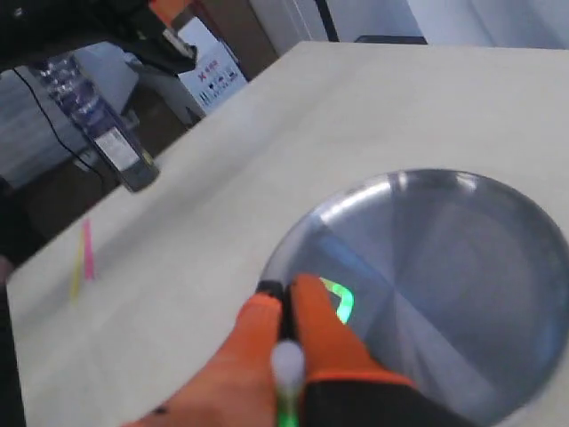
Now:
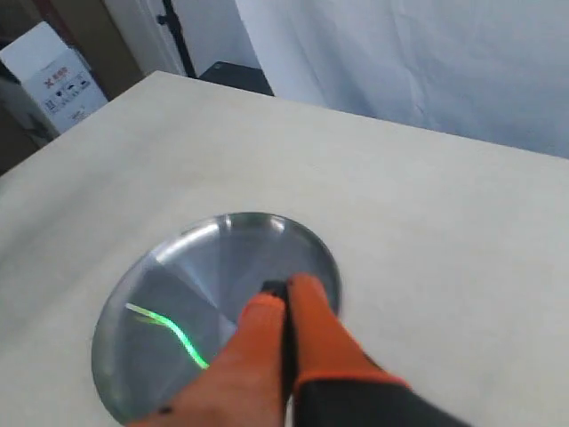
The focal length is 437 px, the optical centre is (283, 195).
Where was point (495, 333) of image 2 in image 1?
out of view
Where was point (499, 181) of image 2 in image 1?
out of view
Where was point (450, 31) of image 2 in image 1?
out of view
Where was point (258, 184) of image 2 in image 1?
[433, 139]
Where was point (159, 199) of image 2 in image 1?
[316, 164]
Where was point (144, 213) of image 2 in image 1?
[300, 178]
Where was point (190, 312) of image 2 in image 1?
[363, 281]
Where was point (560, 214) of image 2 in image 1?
out of view
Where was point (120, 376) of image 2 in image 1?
hidden
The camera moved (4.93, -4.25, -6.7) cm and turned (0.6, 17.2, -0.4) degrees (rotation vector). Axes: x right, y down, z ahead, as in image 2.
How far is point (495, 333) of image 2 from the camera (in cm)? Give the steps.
In image 1: out of view, so can't triangulate
Estimated depth ~ 36.5 cm
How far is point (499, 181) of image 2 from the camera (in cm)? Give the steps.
In image 1: out of view, so can't triangulate
Estimated depth ~ 46.9 cm
